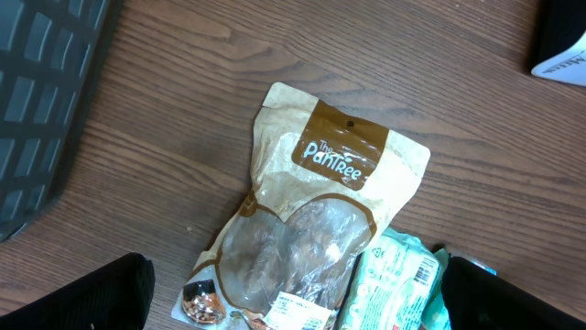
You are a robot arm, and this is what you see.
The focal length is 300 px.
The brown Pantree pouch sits 164 millimeters from the gripper's fingertips.
